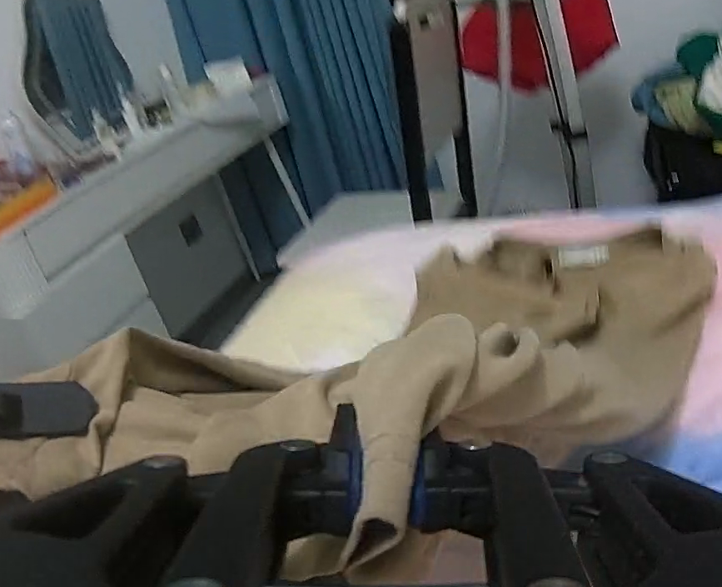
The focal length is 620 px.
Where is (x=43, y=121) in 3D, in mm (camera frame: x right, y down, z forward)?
(-963, -513, 1636)

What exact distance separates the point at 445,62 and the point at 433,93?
0.136 metres

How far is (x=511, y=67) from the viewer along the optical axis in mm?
1477

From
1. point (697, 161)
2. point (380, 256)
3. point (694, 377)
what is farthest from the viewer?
point (697, 161)

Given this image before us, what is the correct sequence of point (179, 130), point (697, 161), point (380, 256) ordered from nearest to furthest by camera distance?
point (380, 256) < point (697, 161) < point (179, 130)

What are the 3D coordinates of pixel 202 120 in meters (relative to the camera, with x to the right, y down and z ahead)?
(-0.478, -0.517, 1.760)

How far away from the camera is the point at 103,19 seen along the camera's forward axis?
1819mm

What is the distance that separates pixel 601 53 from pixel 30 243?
1483 mm

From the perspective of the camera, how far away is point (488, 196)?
2.002 metres

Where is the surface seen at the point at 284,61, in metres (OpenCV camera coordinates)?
(-0.278, -0.829, 2.089)

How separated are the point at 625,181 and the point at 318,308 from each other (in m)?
1.452

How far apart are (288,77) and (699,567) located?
7.304ft

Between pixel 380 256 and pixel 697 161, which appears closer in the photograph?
pixel 380 256

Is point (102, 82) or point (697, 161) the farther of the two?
point (102, 82)

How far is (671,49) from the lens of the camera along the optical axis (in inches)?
62.80

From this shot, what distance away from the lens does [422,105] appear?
4.118ft

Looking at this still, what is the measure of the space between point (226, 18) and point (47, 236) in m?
1.212

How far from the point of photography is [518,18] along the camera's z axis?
1.401 meters

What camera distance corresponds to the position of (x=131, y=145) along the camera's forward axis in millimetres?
1611

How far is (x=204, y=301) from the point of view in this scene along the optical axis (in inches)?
95.56

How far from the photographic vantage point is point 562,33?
123.0 cm

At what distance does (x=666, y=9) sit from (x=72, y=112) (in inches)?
73.17
